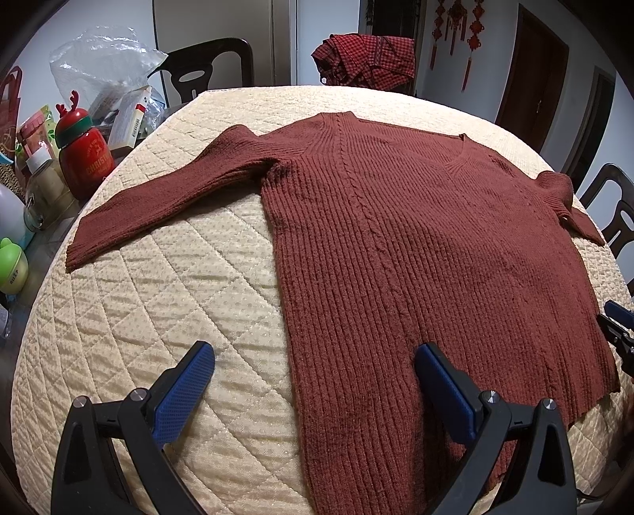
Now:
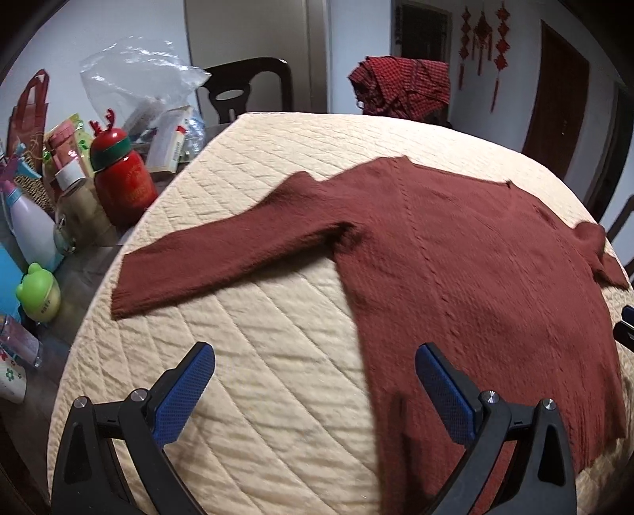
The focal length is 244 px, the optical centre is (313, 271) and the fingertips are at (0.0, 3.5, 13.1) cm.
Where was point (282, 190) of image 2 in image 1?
[219, 142]
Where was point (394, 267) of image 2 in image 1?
[317, 194]
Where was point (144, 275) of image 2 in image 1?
[95, 229]
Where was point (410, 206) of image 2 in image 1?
[345, 148]
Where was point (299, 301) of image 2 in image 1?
[222, 230]
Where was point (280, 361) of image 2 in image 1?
[197, 282]
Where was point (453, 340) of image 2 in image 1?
[378, 256]
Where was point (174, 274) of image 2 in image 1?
[119, 222]
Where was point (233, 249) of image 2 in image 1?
[170, 194]
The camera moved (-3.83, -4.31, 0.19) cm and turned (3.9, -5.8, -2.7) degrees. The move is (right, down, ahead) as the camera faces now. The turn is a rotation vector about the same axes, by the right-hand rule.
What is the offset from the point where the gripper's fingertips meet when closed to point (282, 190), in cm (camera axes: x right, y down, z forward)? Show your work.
In image 1: (219, 142)
Lens distortion: too large to triangulate
Estimated depth: about 22.3 cm
Right of the camera: about -2.9 cm
Down from the camera: about -7.7 cm
From the fingertips = (right, down, depth) - fingertips = (-2.9, -7.7, 22.3) - (0.0, 3.5, 13.1) = (-2.9, -11.2, 9.2) cm
Between the fingers? no
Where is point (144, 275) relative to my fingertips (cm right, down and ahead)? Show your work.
In image 1: (95, 229)
Lens distortion: too large to triangulate
Estimated depth: about 18.8 cm
Right of the camera: about -15.8 cm
Down from the camera: about 0.4 cm
From the fingertips = (right, down, depth) - fingertips = (-15.8, 0.4, 18.8) - (0.0, 3.5, 13.1) = (-15.8, -3.1, 5.7) cm
Between the fingers? no
